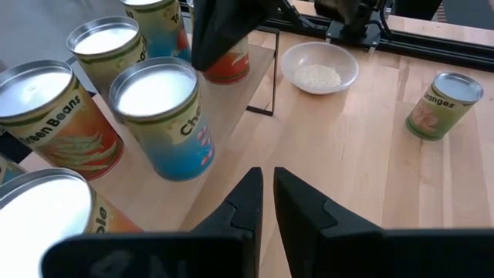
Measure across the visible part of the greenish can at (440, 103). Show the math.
Actual span ≈ 6.7 cm
Opposite edges: (427, 90), (458, 120)
Apparent span = √((458 - 427)² + (120 - 90)²) = 43 px
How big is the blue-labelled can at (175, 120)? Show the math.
Actual span ≈ 11.2 cm
Opposite edges: (136, 64), (207, 166)
Apparent span = √((207 - 136)² + (166 - 64)²) = 124 px
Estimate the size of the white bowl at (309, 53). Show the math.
Actual span ≈ 15.6 cm
Opposite edges: (282, 67), (358, 67)
Apparent span = 358 - 282 = 76 px
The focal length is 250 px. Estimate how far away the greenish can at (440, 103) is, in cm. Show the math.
Distance from the camera = focal length · actual span / apparent span = 250 · 6.7 / 43 = 39.0 cm
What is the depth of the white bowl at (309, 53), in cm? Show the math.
Distance from the camera = focal length · actual span / apparent span = 250 · 15.6 / 76 = 51.3 cm
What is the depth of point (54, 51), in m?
2.183
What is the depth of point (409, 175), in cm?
40.4
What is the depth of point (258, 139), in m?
0.459
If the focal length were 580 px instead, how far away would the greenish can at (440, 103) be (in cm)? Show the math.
Distance from the camera = focal length · actual span / apparent span = 580 · 6.7 / 43 = 90.4 cm
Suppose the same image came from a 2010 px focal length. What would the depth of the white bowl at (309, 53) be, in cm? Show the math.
Distance from the camera = focal length · actual span / apparent span = 2010 · 15.6 / 76 = 412.6 cm
